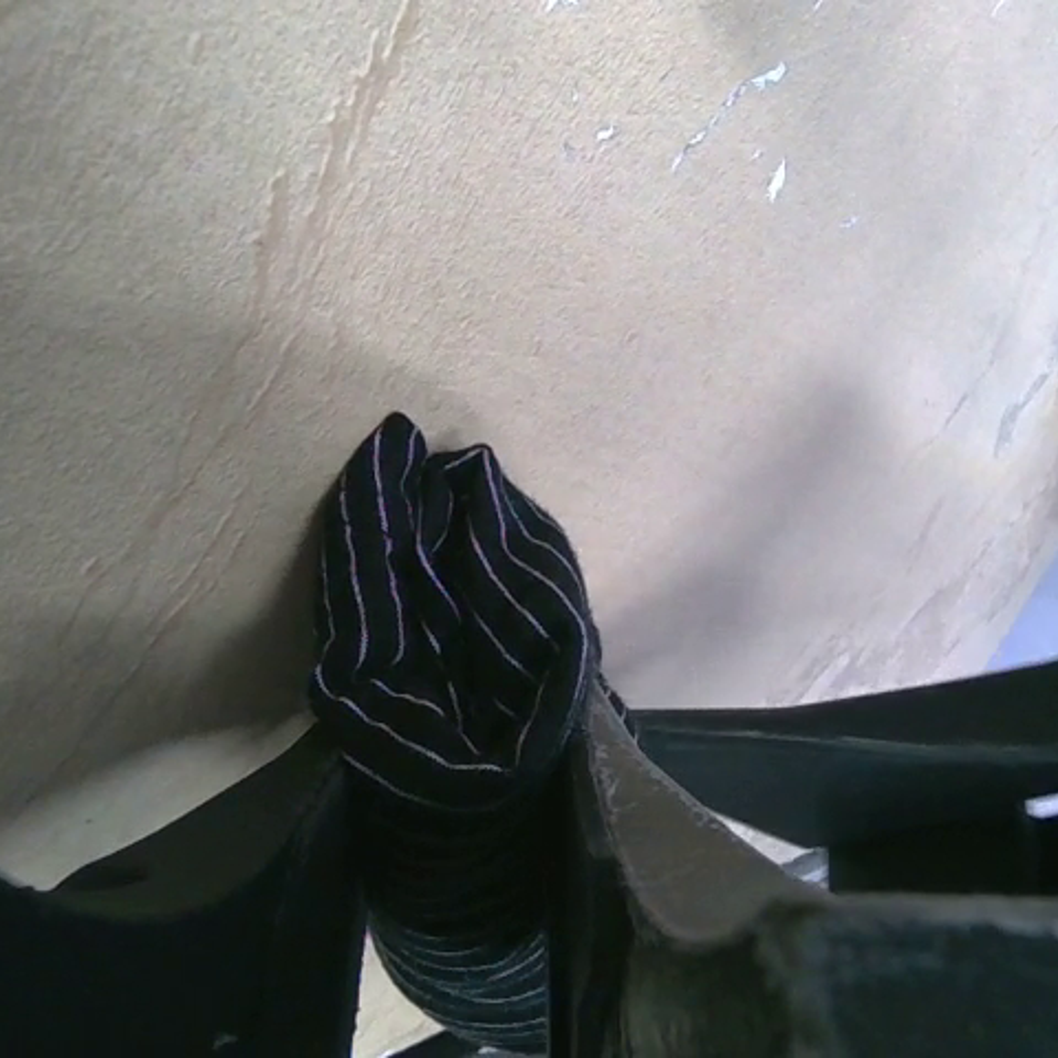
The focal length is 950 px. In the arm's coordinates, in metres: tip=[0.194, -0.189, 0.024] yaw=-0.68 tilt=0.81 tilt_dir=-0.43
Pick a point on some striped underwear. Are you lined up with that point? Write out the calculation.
Striped underwear: at (452, 620)
Going straight down, the gripper lands at: (395, 630)
Offset right in the image ≈ -0.003 m
Offset up in the image ≈ 0.017 m
Image right, in the arm's axes = (cos(yaw), sin(yaw)) = (cos(-0.68), sin(-0.68)) = (0.778, -0.629)
Image up, in the arm's axes = (-sin(yaw), cos(yaw)) = (0.629, 0.778)
Move = offset right × image right + offset up × image up = -0.003 × (0.778, -0.629) + 0.017 × (0.629, 0.778) = (0.008, 0.015) m
Goal = tip + move = (0.194, -0.189) + (0.008, 0.015) = (0.202, -0.174) m
Distance to move = √(0.008² + 0.015²) = 0.017 m
Lined up (within 0.02 m)? 0.017 < 0.02, so yes
